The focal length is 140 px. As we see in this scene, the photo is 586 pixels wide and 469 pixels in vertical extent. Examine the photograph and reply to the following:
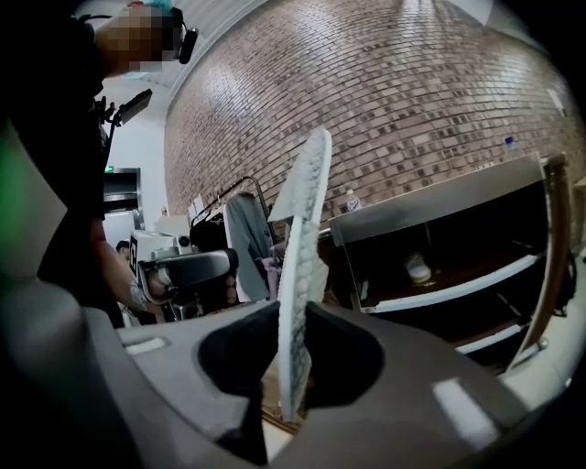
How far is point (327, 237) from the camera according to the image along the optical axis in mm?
405

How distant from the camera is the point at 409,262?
1.559ft

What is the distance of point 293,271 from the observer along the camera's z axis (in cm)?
9.3

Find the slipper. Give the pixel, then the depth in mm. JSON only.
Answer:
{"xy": [301, 239], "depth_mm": 100}

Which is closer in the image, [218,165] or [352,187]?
[352,187]

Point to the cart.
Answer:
(440, 215)

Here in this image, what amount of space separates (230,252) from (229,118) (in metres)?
1.672

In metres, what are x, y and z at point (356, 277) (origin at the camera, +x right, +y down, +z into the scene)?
(0.186, 0.130, 0.390)

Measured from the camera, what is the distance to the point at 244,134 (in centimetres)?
104.5

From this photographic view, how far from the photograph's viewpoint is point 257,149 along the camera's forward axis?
1.007 metres

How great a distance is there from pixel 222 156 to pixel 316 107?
3.325 ft

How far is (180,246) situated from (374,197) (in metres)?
0.847

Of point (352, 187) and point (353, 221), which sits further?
point (352, 187)

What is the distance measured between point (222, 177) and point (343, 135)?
46.10 inches

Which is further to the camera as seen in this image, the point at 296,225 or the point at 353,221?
the point at 353,221

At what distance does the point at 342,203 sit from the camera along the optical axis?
0.794 m

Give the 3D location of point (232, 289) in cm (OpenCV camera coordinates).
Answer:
(-8.2, 7.2, 16.6)

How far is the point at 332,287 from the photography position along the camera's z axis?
42.6 centimetres

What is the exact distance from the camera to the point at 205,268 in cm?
12.6
